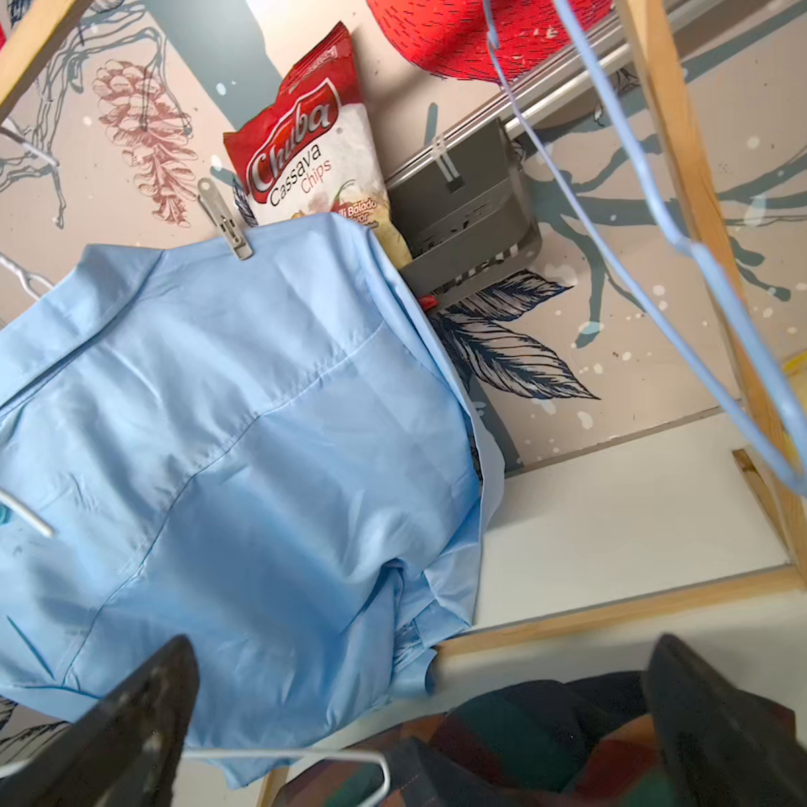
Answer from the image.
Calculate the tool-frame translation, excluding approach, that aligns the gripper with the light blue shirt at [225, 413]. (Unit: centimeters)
Left by 15.4 centimeters / down by 8.0 centimeters.
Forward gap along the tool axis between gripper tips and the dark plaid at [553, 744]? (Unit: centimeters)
Approximately 10.6 centimeters.
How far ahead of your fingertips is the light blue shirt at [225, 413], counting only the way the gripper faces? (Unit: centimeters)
Approximately 24.9 centimeters.
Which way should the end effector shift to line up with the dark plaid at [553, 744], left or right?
Right.
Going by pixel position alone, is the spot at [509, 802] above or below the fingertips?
Below.
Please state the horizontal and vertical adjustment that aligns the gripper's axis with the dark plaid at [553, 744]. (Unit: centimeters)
Right by 8.5 centimeters / down by 22.9 centimeters.
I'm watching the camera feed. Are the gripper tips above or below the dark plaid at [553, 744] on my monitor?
Above.
